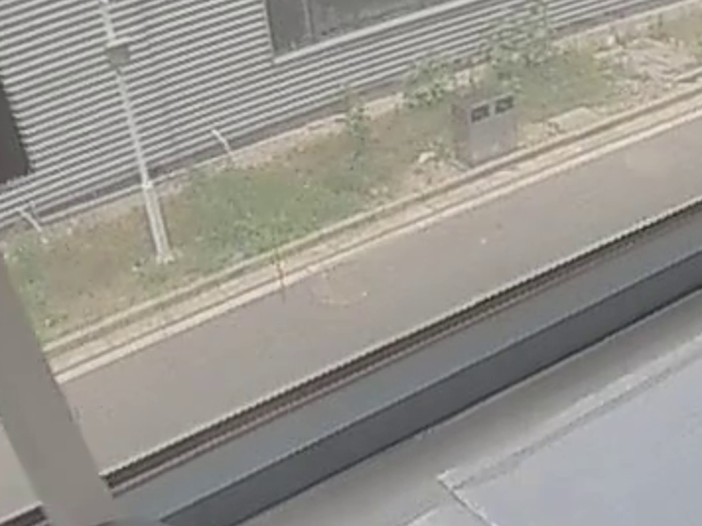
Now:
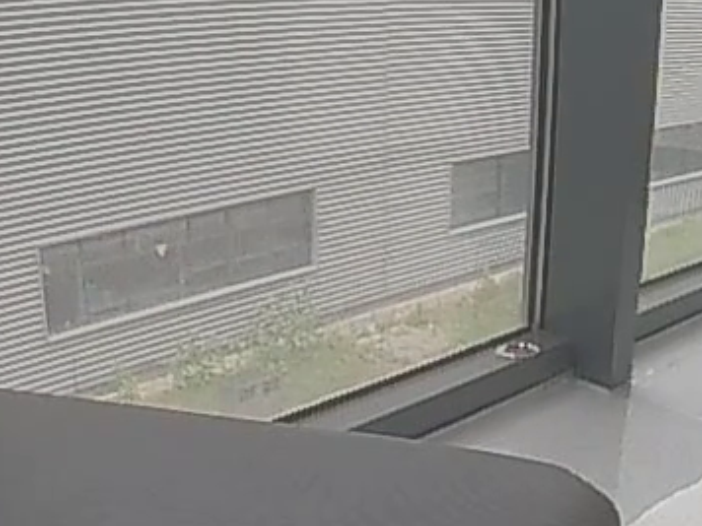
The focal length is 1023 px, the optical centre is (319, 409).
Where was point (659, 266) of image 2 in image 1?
out of view
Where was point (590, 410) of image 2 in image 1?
out of view
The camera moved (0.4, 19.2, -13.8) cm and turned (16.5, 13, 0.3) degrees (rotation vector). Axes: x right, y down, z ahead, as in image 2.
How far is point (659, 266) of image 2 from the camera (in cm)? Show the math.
In image 1: out of view, so can't triangulate
Depth by eye ≈ 191.0 cm
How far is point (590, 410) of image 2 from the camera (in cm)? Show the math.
In image 1: out of view, so can't triangulate
Depth by eye ≈ 153.9 cm
